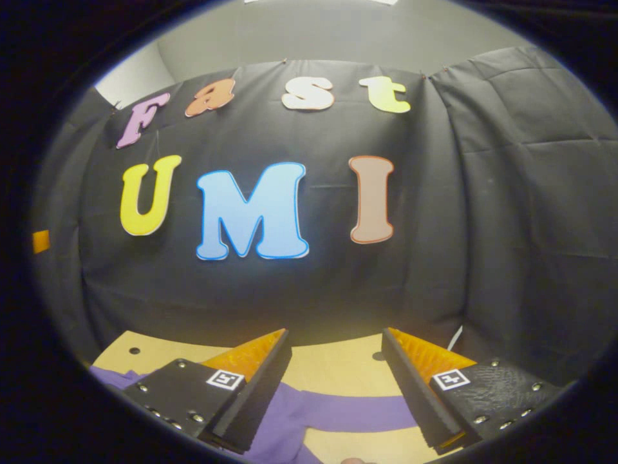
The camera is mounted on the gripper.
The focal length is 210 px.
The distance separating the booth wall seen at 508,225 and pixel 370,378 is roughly 67.5 centimeters.
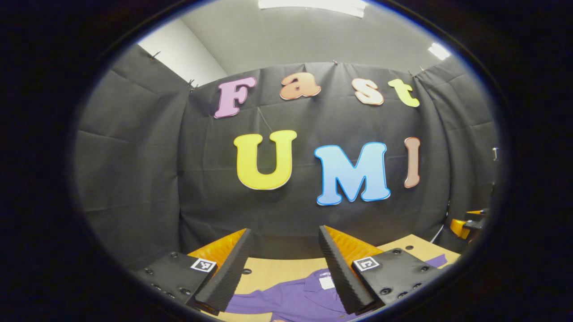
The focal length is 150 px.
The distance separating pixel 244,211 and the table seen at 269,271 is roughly 42.2 centimeters.
